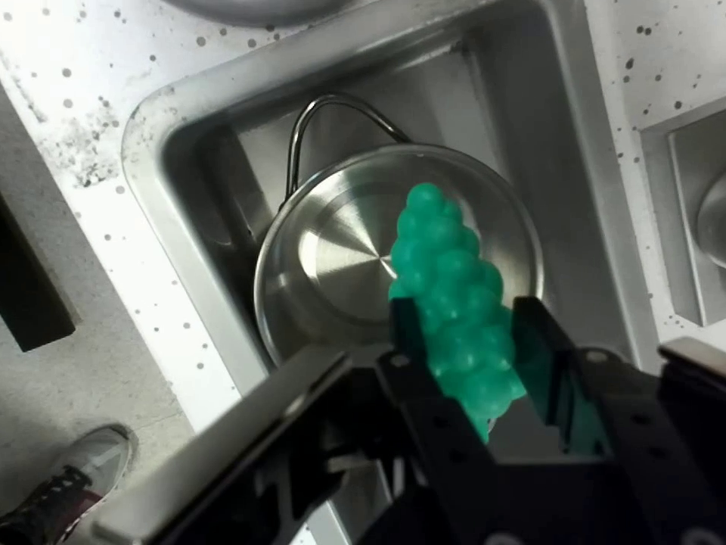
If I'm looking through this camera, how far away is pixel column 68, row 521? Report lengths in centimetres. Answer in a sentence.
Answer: The photo places pixel column 68, row 521 at a depth of 72.7 centimeters.
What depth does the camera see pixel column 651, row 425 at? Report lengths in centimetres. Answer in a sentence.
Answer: The photo places pixel column 651, row 425 at a depth of 9.5 centimeters.
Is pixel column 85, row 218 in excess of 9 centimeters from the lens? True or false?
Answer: true
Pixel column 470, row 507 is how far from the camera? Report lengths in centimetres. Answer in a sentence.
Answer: The distance from the camera to pixel column 470, row 507 is 7.4 centimeters.
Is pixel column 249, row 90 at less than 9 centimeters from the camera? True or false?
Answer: false
